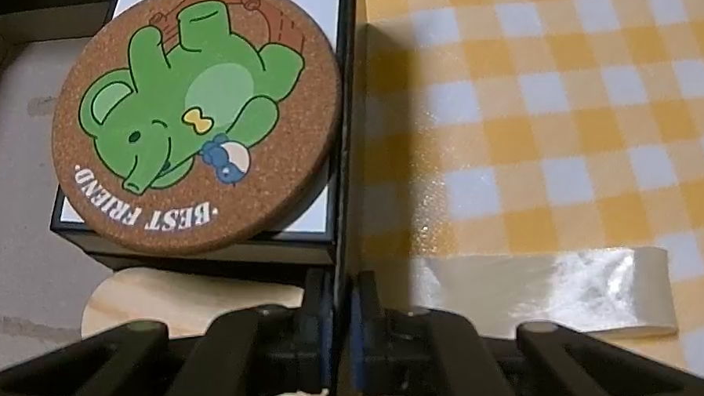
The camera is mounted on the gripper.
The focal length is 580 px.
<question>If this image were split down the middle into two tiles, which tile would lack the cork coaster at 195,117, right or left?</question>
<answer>Right</answer>
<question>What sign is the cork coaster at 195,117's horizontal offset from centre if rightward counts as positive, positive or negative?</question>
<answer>Negative</answer>
